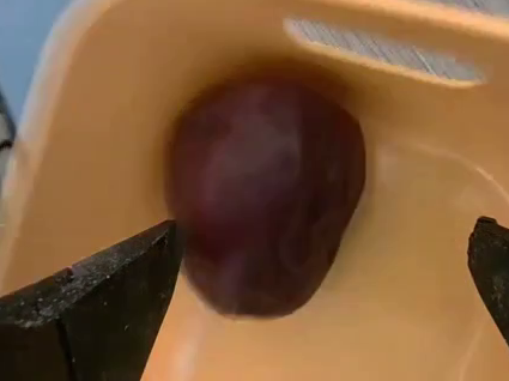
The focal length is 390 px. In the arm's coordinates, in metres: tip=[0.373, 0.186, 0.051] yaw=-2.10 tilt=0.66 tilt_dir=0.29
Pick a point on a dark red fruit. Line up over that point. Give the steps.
Dark red fruit: at (265, 206)
Going straight down, the gripper lands at: (353, 226)
Offset right in the picture ~ -0.015 m
Offset up in the picture ~ 0.008 m
Picture right, in the arm's axes = (cos(yaw), sin(yaw)) = (cos(-2.10), sin(-2.10)) = (-0.505, -0.863)
Picture up, in the arm's axes = (-sin(yaw), cos(yaw)) = (0.863, -0.505)
Move = offset right * picture right + offset up * picture up = -0.015 * (-0.505, -0.863) + 0.008 * (0.863, -0.505) = (0.014, 0.009) m
Goal = tip + move = (0.373, 0.186) + (0.014, 0.009) = (0.387, 0.195) m
Length of the move = sqrt(0.014**2 + 0.009**2) = 0.017 m
Lined up to begin with (within 0.02 m)? 0.017 < 0.02, so yes
